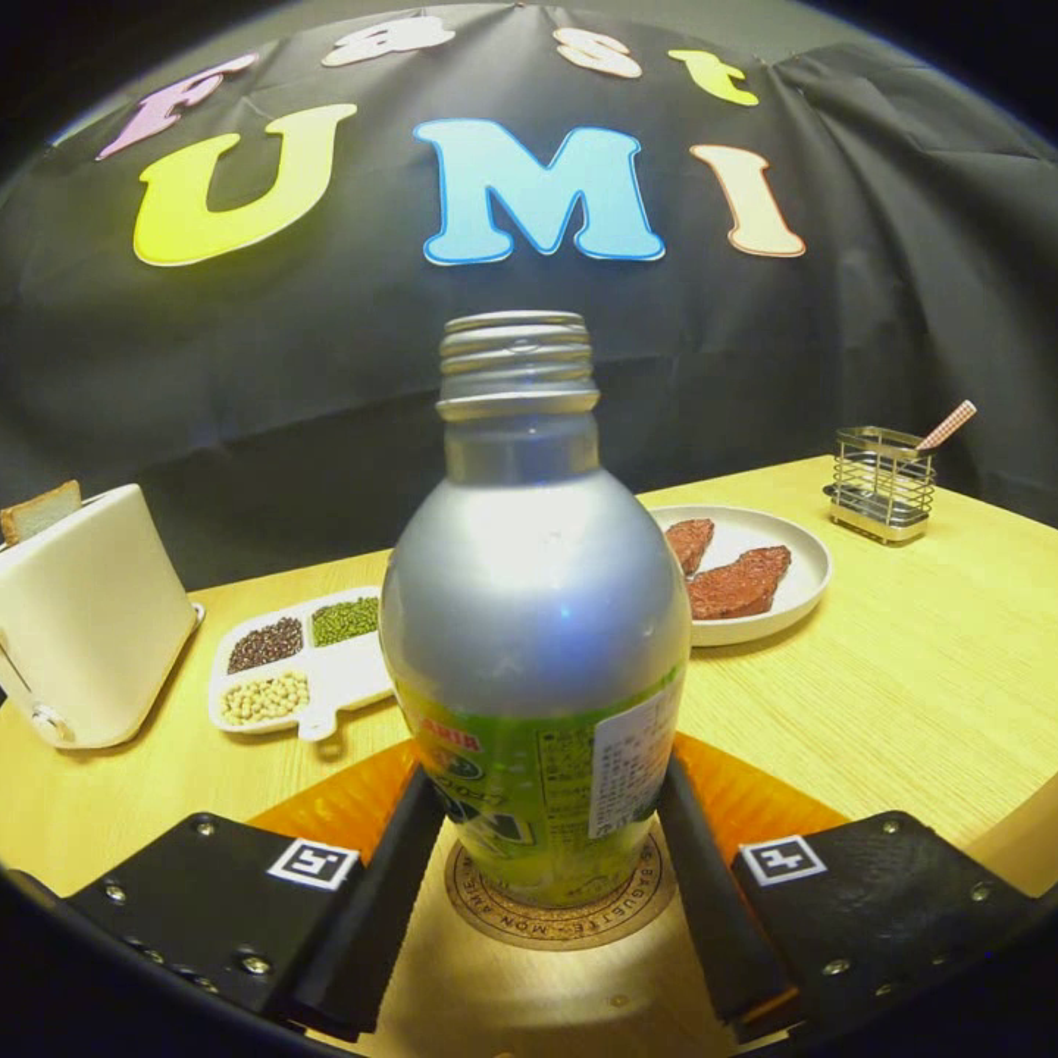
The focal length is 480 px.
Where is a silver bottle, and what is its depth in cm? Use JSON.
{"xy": [534, 597], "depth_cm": 7.4}
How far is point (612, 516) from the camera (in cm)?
8.2
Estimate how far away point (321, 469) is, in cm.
47.1
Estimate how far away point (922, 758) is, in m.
0.147
